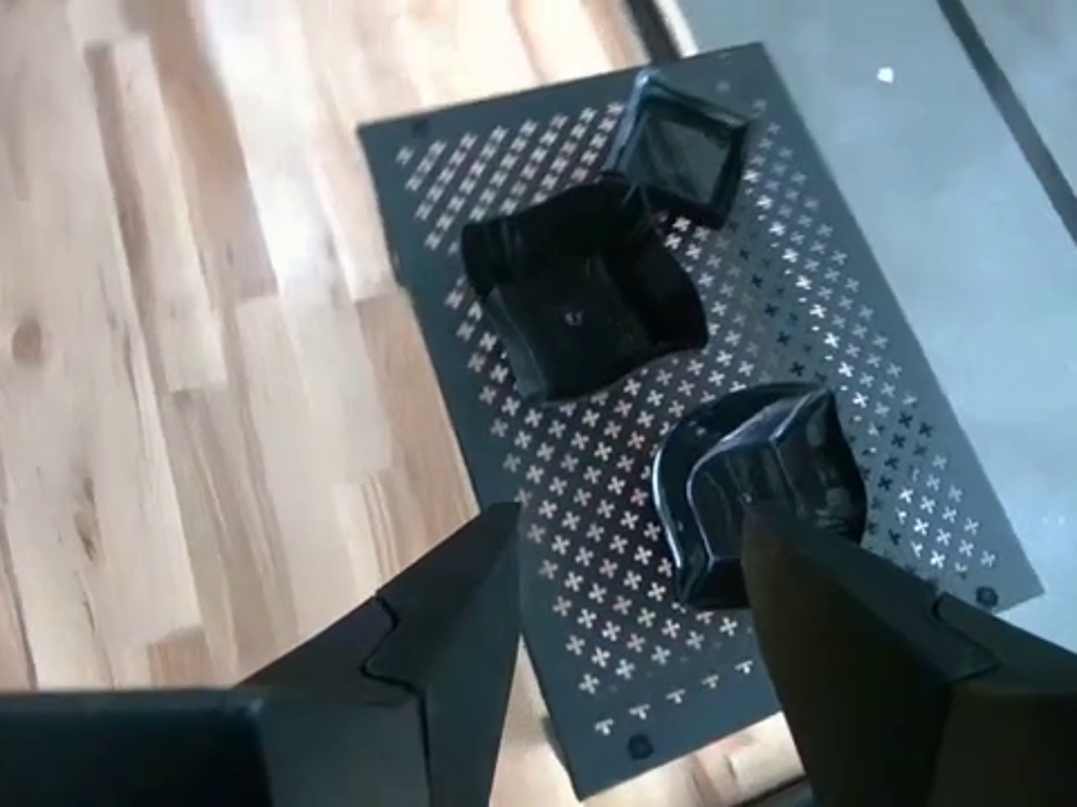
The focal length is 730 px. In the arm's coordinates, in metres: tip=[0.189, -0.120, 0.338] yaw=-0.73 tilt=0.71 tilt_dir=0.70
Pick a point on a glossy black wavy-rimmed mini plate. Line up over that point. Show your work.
Glossy black wavy-rimmed mini plate: at (584, 288)
Going straight down, the gripper lands at: (544, 613)
Error right in the picture ~ 0.016 m
Error up in the picture ~ 0.146 m
Picture right, in the arm's axes = (cos(yaw), sin(yaw)) = (cos(-0.73), sin(-0.73)) = (0.745, -0.667)
Picture up, in the arm's axes = (-sin(yaw), cos(yaw)) = (0.667, 0.745)
Move = error right * picture right + error up * picture up = 0.016 * (0.745, -0.667) + 0.146 * (0.667, 0.745) = (0.109, 0.098) m
Goal = tip + move = (0.189, -0.120) + (0.109, 0.098) = (0.298, -0.022) m
Distance to move = sqrt(0.109**2 + 0.098**2) = 0.147 m
Lined up already (within 0.02 m)? 0.147 >= 0.02, so no
